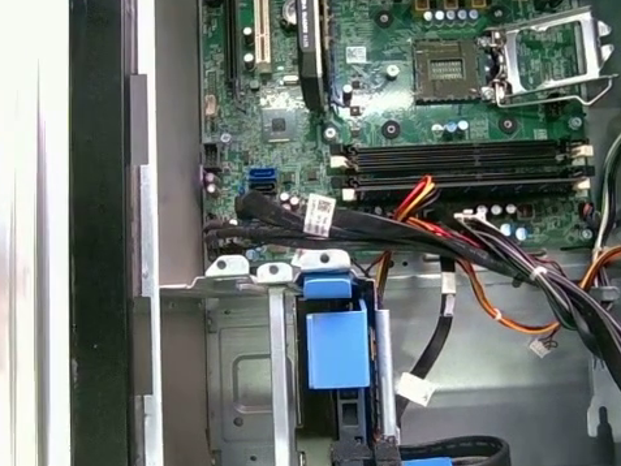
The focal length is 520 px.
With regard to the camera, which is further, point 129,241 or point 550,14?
point 550,14

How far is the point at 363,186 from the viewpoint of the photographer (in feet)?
1.015

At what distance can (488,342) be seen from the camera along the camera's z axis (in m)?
0.325

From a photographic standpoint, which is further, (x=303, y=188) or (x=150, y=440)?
(x=303, y=188)

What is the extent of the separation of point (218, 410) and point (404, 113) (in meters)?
0.221

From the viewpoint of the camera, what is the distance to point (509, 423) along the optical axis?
0.317 m

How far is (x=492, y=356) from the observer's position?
0.323m

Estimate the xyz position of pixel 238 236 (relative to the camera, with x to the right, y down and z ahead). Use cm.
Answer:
(-3.8, 0.2, 28.2)

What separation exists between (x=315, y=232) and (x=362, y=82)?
129 mm

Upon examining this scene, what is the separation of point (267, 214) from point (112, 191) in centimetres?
10.7

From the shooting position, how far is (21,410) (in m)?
0.336

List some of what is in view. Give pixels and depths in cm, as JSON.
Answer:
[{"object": "silver cage", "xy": [248, 375], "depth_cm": 32.5}]

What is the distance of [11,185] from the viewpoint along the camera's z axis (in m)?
0.357

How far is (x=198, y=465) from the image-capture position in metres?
0.282

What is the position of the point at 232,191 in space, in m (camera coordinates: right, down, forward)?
(-0.048, -0.025, 0.327)

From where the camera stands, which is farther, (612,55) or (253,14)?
(253,14)

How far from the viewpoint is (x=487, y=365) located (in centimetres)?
32.3

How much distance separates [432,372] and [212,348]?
141mm
